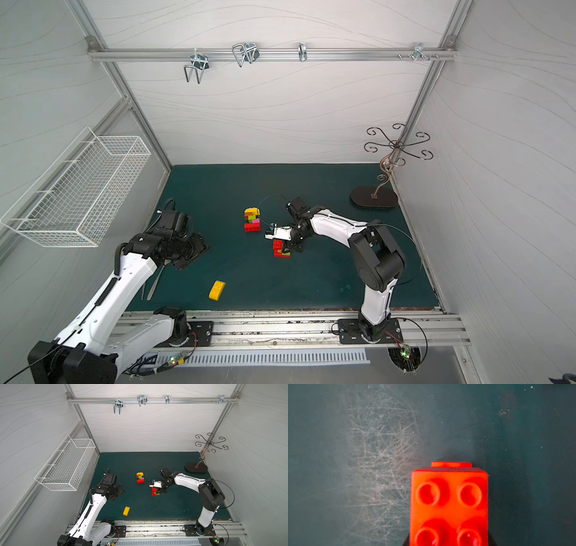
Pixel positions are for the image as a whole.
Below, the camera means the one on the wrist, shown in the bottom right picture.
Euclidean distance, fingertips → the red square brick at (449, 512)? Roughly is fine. 0.03 meters in a straight line.
